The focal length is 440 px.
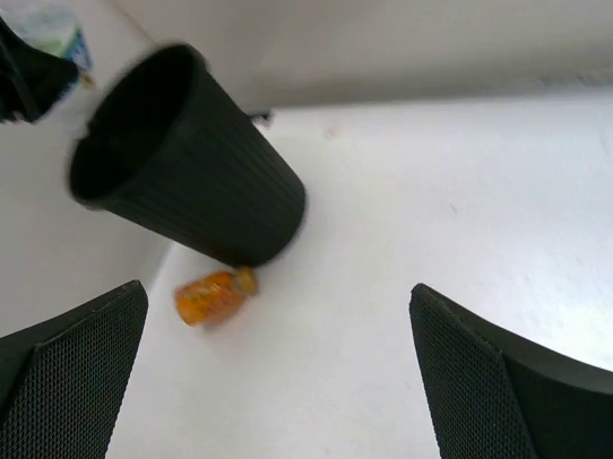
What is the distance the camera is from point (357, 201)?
64.3 cm

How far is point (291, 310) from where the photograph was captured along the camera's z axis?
2.035ft

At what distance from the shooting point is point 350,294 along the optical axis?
58.2cm

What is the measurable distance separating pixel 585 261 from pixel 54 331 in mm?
493

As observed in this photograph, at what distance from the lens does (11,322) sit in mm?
717

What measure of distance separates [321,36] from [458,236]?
0.367 metres

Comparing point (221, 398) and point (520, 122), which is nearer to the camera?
point (520, 122)

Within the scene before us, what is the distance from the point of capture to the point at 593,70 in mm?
547

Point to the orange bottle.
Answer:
[210, 296]

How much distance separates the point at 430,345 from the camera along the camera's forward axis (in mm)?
127

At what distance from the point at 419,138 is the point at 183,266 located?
1.481ft

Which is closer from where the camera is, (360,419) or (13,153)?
(360,419)

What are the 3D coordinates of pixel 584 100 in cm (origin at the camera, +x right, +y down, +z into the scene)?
(32.8, -15.3, 53.2)

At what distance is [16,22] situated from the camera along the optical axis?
36.8 cm

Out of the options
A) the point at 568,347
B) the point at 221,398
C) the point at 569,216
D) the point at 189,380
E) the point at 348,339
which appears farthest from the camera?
the point at 189,380

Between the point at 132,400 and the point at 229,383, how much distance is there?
20.4cm

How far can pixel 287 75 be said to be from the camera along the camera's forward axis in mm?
795

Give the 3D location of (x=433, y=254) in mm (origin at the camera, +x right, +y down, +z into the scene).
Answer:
(155, 31, 545)
